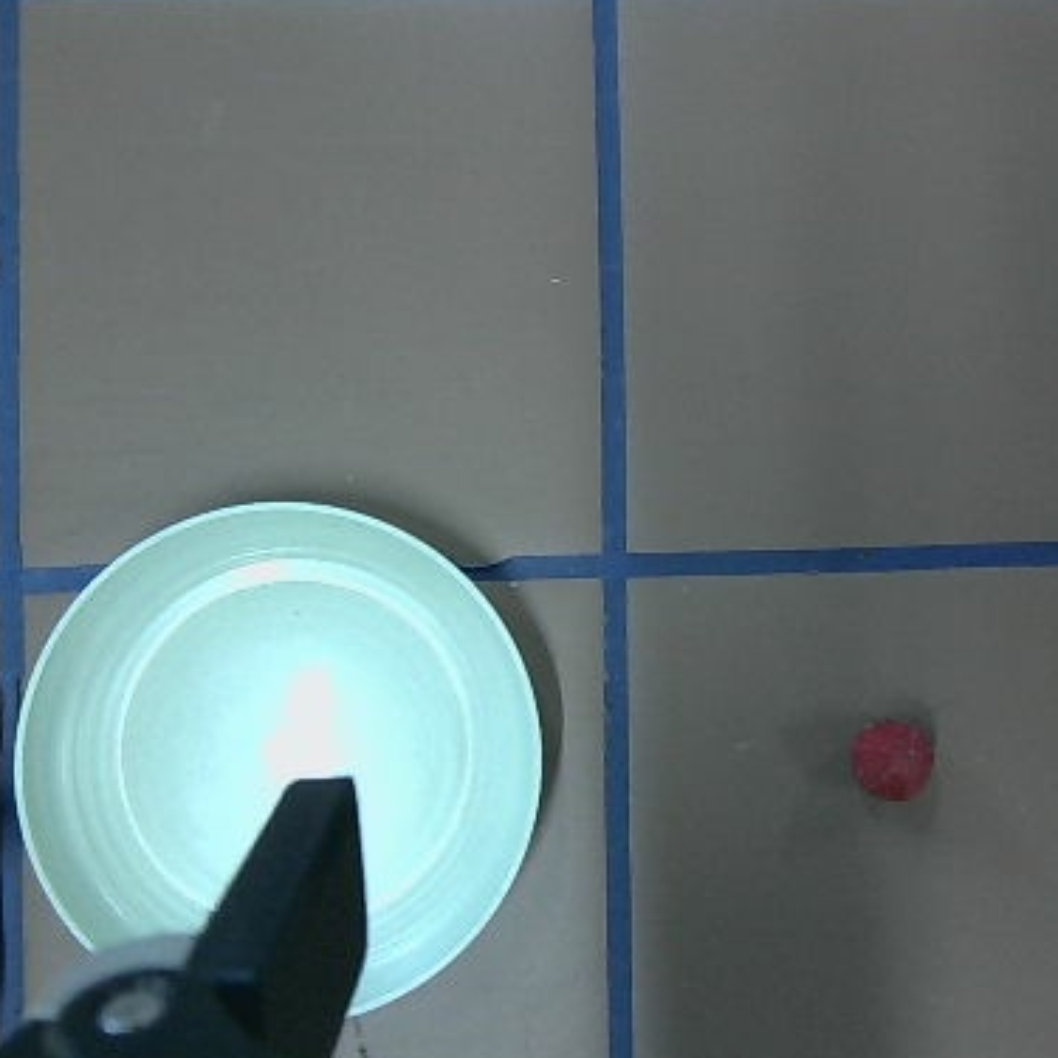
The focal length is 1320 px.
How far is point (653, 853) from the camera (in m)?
0.523
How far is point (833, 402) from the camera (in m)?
0.527
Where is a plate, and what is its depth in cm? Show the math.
Location: (263, 647)
Edge pixels: (28, 683), (535, 805)
Apparent size = √((535 - 28)² + (805 - 683)²) = 521 px
Physical size ≈ 19.4 cm
Distance from the camera = focal length · physical size / apparent size = 1320 · 19.4 / 521 = 49.2 cm
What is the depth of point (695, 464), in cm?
52.5
